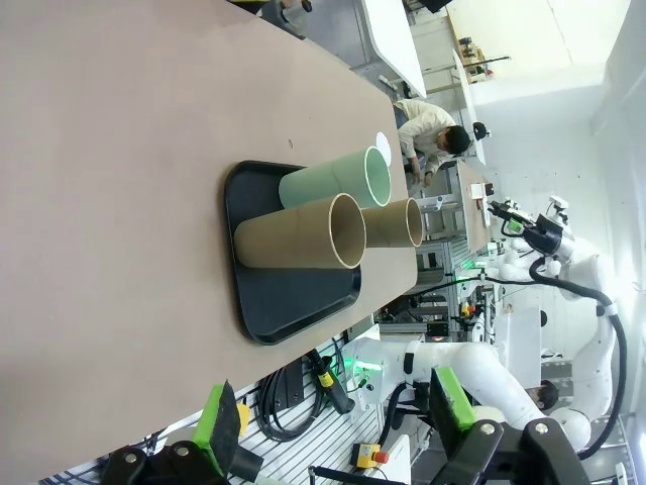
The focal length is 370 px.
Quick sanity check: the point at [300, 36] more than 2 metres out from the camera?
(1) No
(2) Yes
(1) No
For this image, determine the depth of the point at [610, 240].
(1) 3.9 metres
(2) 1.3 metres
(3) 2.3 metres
(1) 3.9 metres
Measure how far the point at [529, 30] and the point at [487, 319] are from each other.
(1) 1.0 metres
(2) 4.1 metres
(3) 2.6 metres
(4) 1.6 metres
(2) 4.1 metres
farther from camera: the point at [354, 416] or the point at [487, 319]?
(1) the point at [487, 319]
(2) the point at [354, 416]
(1) the point at [487, 319]
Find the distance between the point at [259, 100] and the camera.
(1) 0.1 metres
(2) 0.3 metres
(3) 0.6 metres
(3) 0.6 metres
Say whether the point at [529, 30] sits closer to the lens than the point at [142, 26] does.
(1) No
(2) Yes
(1) No
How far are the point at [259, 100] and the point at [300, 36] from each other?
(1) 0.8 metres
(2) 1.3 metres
(2) 1.3 metres
